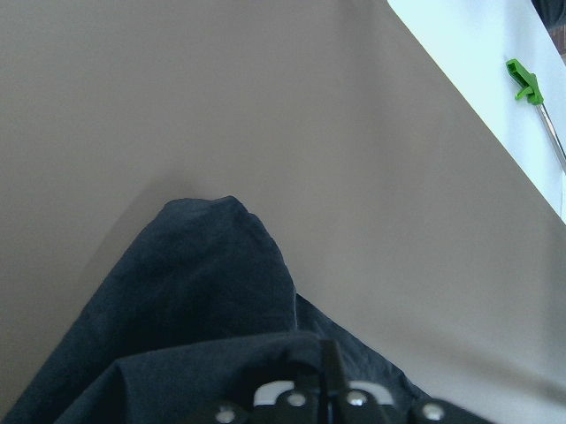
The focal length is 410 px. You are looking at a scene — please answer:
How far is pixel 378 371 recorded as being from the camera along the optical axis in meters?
0.366

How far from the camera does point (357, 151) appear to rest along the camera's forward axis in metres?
0.415

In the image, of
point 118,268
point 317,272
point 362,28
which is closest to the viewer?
point 118,268

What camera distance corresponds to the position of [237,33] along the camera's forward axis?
0.347 meters

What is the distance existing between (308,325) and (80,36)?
0.835 feet

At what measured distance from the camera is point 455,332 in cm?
46.5

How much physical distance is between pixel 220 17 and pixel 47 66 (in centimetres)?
15.0

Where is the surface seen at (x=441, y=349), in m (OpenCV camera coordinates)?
(0.170, 0.145, 0.441)

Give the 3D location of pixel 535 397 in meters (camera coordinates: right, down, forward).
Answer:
(0.353, 0.258, 0.572)

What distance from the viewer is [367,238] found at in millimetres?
394

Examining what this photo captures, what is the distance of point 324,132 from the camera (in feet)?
1.272

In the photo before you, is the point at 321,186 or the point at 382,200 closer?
the point at 321,186

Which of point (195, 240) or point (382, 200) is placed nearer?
point (195, 240)

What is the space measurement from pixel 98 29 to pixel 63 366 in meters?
0.207

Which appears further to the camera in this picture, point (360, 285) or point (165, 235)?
point (360, 285)

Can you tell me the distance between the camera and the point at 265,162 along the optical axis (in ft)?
1.091

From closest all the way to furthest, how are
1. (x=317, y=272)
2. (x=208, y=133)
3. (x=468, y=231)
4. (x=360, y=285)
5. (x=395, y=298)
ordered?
(x=208, y=133) < (x=317, y=272) < (x=360, y=285) < (x=395, y=298) < (x=468, y=231)

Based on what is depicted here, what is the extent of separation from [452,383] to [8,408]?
1.339ft

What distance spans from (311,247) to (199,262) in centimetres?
11.9

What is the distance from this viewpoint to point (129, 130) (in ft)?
0.872

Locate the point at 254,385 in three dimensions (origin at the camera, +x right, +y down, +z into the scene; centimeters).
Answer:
(-1.0, 5.8, 13.9)

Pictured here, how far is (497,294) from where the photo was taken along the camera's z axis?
0.552 meters

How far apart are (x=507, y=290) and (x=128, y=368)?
0.558 m
